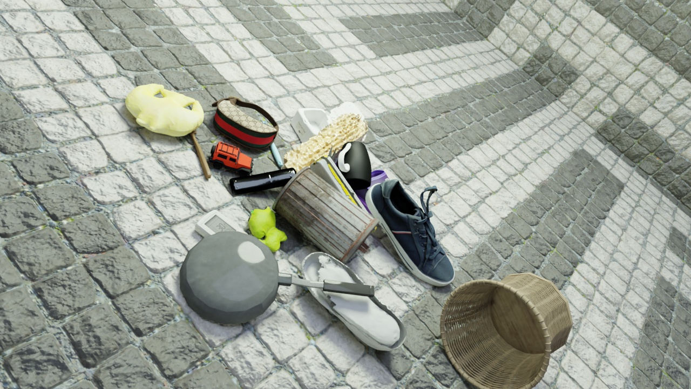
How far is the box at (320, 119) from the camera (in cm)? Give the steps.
Endpoints: (293, 129), (356, 106)
True span ≈ 18.2 cm
Span in pixels = √((356 − 293)² + (129 − 106)²) = 67 px
Focal length ≈ 500 px
Distance = focal length × true span ÷ span in pixels = 500 × 18.2 ÷ 67 = 135.8 cm
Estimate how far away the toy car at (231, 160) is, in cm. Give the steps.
Endpoints: (210, 152), (252, 164)
True span ≈ 9.8 cm
Span in pixels = √((252 − 210)² + (164 − 152)²) = 44 px
Distance = focal length × true span ÷ span in pixels = 500 × 9.8 ÷ 44 = 111.4 cm
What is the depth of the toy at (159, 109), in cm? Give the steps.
Endpoints: (126, 96), (198, 127)
True span ≈ 17.3 cm
Span in pixels = √((198 − 126)² + (127 − 96)²) = 78 px
Distance = focal length × true span ÷ span in pixels = 500 × 17.3 ÷ 78 = 110.9 cm
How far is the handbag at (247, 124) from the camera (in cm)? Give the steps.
Endpoints: (211, 104), (275, 136)
True span ≈ 17.5 cm
Span in pixels = √((275 − 211)² + (136 − 104)²) = 72 px
Distance = focal length × true span ÷ span in pixels = 500 × 17.5 ÷ 72 = 121.5 cm
